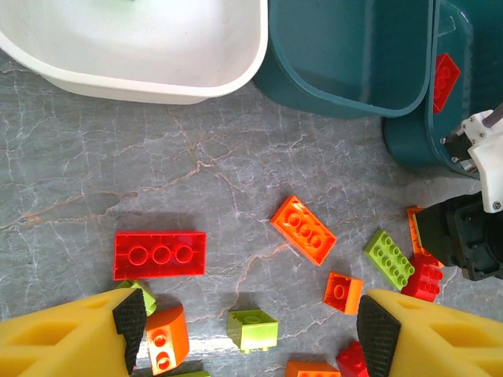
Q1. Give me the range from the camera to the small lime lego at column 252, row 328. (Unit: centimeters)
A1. Around 23.7 centimeters.

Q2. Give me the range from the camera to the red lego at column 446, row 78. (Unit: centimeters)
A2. Around 35.0 centimeters.

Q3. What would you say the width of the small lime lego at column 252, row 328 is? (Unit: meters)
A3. 0.044 meters, roughly.

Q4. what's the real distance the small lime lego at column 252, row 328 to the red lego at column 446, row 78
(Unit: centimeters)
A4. Somewhere around 34.2 centimeters.

